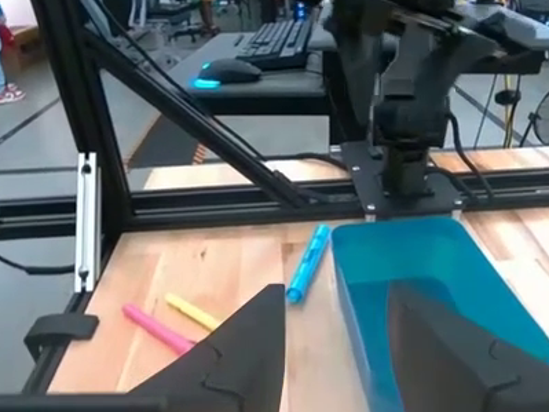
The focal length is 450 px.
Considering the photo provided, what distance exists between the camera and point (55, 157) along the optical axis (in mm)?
3080

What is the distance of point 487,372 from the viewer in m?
0.061

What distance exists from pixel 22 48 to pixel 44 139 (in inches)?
87.69

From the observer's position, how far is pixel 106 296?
1.509 ft

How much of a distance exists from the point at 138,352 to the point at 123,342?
0.072ft

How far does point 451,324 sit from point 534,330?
274 mm

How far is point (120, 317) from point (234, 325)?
0.390 metres

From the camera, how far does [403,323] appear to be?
90 mm

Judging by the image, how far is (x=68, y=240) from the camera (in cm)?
56.0

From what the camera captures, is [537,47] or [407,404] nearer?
[407,404]

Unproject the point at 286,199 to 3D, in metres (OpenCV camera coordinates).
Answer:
(0.016, -0.008, 0.549)

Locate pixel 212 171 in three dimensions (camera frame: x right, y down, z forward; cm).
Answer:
(-9.3, -5.2, 68.8)

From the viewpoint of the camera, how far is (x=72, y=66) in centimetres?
45.8

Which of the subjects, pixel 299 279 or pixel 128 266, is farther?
pixel 128 266

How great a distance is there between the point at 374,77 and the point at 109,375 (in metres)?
0.315

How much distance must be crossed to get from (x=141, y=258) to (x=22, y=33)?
5.389 meters

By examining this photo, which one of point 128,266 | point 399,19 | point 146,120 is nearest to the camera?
point 399,19

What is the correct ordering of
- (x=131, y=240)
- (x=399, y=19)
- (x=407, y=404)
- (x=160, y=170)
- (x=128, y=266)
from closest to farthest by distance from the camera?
(x=407, y=404), (x=399, y=19), (x=128, y=266), (x=131, y=240), (x=160, y=170)

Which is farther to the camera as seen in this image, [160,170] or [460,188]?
[160,170]

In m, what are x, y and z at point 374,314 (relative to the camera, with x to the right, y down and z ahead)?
(0.094, 0.102, 0.410)

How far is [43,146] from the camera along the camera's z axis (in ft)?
10.709

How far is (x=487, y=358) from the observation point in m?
0.065

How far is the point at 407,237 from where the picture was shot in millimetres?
430
